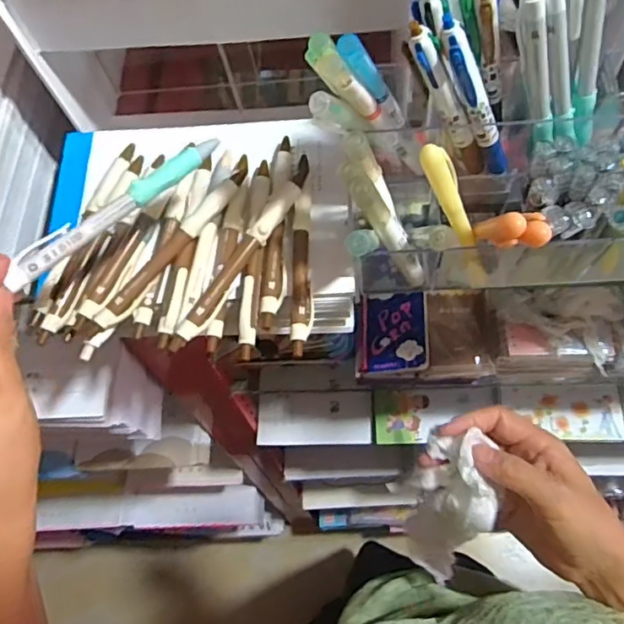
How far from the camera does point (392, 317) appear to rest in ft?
1.803

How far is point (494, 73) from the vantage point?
316 mm

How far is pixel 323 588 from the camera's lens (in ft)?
4.260

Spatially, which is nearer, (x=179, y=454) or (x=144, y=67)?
(x=144, y=67)

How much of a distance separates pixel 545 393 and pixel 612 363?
18.1cm

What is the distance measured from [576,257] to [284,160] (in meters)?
0.207

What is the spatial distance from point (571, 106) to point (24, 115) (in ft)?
1.245

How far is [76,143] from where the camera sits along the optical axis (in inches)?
17.15

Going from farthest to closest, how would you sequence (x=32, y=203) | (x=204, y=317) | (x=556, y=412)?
(x=556, y=412) → (x=32, y=203) → (x=204, y=317)

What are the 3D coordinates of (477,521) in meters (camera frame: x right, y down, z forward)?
(0.109, 0.137, 0.364)

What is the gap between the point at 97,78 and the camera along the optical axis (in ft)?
1.535

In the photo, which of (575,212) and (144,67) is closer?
(575,212)

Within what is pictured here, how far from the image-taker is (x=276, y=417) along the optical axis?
2.376ft

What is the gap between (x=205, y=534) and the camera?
117.8cm

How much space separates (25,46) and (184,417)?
16.92 inches

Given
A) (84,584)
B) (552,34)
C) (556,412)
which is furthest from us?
(84,584)

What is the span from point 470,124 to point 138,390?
382 millimetres

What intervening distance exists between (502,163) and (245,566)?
121.8cm

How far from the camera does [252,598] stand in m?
1.308

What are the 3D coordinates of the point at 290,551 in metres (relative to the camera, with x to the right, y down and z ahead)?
(-0.049, 0.558, 1.329)

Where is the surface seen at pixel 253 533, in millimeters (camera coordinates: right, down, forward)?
(-120, 463, 1200)

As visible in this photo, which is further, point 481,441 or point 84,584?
point 84,584

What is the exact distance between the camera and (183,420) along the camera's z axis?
69.1cm
